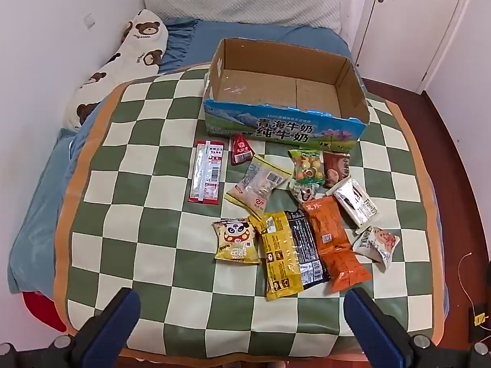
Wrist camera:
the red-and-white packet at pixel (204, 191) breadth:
5.5 cm
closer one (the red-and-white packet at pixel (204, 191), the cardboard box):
the red-and-white packet
